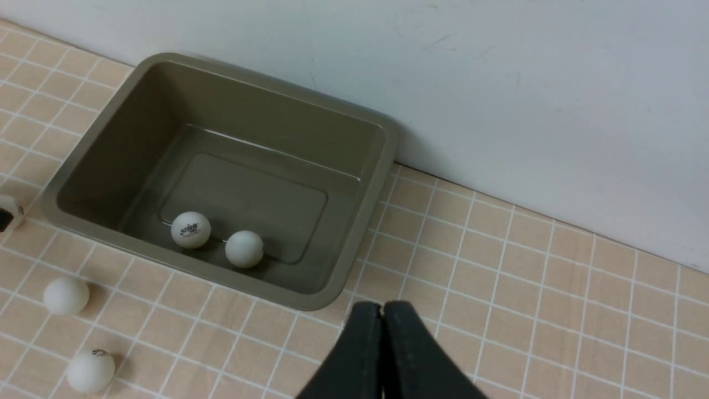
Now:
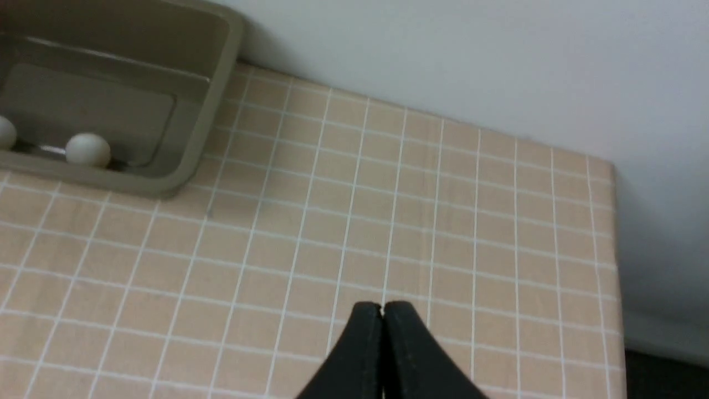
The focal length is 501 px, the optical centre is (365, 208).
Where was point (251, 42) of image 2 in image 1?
[403, 146]
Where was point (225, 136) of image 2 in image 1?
[367, 238]
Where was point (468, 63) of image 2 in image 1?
[635, 193]
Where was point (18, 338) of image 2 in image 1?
out of view
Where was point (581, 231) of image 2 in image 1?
out of view
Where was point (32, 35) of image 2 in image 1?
[210, 128]
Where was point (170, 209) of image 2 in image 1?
[311, 310]
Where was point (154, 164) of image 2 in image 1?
[301, 262]
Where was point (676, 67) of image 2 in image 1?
out of view
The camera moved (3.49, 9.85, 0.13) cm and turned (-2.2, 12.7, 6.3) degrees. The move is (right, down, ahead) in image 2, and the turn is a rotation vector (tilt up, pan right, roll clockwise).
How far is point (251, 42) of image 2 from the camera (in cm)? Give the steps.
In image 1: (403, 146)
Lens distortion: small
With the camera's turn undone = (403, 146) rotated by (2.2, -12.7, -6.3) degrees = (283, 128)
Parallax in y = 128 − 42 = 86 px
Pixels from centre = 128 − 208 = -80 px
Depth = (focal length × move down − pixels from centre × move ahead) / parallax = (501 × 9.85 − (-80) × 0.13) / 86 = (4934.85 − (-10.4)) / 86 = 4945.25 / 86 = 57.5 cm
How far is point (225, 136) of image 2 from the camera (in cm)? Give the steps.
In image 1: (367, 238)
Lens distortion: small
With the camera's turn undone = (367, 238) rotated by (2.2, -12.7, -6.3) degrees = (257, 225)
Parallax in y = 225 − 136 = 89 px
Pixels from centre = 225 − 208 = 17 px
Depth = (focal length × move down − pixels from centre × move ahead) / parallax = (501 × 9.85 − 17 × 0.13) / 89 = (4934.85 − 2.21) / 89 = 4932.64 / 89 = 55.4 cm
